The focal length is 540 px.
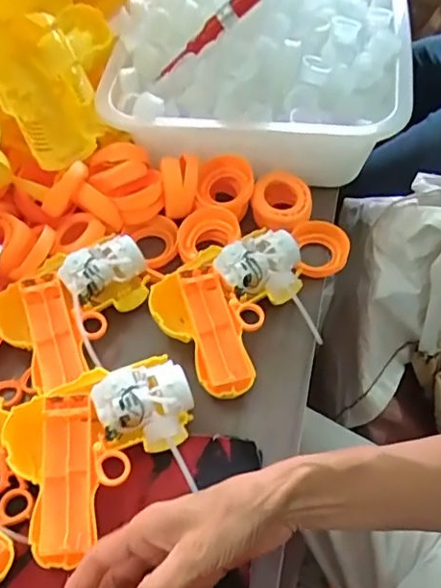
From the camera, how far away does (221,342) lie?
17.35 inches

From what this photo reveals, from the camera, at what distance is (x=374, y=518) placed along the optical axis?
0.325m

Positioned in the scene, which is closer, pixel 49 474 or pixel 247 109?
pixel 49 474

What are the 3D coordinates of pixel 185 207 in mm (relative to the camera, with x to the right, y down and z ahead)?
(-33, -81, 539)

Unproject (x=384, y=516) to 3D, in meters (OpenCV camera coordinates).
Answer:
(0.104, 0.141, 0.327)

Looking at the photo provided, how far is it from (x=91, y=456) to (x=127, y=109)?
0.327 m

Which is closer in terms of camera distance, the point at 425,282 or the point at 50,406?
the point at 50,406

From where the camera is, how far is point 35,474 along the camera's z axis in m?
0.372

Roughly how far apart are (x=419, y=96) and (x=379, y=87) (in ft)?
1.949

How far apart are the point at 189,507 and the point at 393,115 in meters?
0.371

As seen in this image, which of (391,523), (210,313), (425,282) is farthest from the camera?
(425,282)

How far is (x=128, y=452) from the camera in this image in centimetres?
38.3

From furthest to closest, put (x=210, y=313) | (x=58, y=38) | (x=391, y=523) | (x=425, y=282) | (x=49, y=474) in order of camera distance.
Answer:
(x=58, y=38)
(x=425, y=282)
(x=210, y=313)
(x=49, y=474)
(x=391, y=523)

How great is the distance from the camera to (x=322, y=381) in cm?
71.3

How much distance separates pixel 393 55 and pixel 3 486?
51.8 centimetres

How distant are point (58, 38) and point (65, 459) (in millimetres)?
410

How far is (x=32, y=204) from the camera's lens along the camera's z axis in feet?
1.761

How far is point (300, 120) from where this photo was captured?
508mm

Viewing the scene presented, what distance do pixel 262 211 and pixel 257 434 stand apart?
0.219m

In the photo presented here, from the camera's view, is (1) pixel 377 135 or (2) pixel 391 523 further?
(1) pixel 377 135

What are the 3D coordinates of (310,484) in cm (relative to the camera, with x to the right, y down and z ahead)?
(5.5, 11.5, 31.4)

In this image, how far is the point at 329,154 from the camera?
1.704 ft

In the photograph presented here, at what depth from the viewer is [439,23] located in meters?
1.125
